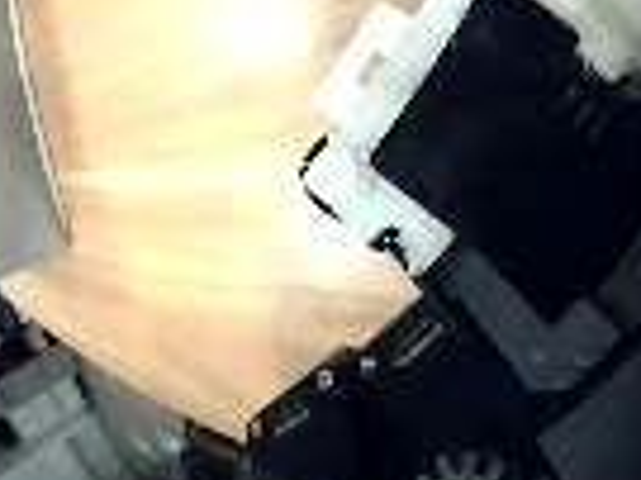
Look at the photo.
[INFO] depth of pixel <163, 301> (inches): 9.1
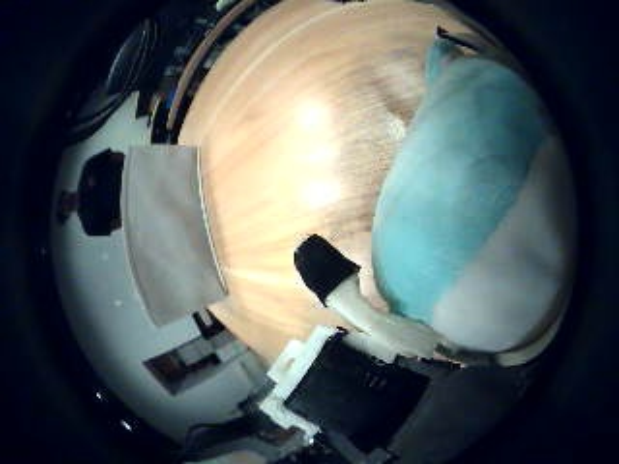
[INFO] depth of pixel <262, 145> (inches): 4.8
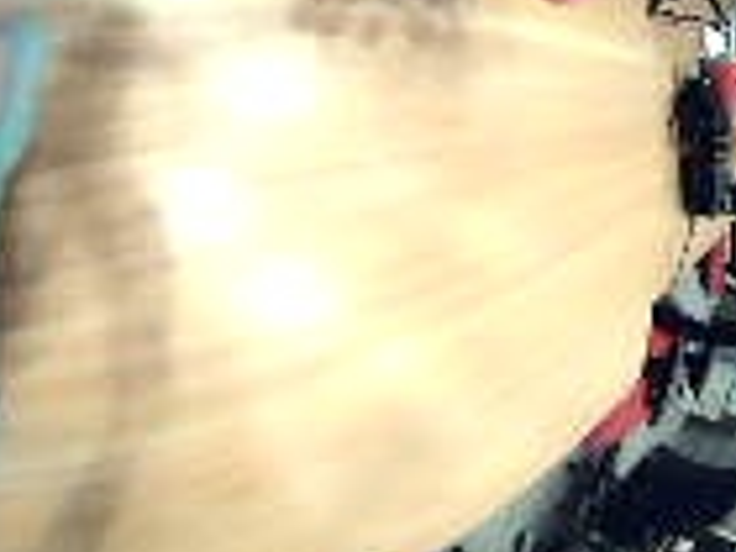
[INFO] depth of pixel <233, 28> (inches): 4.2
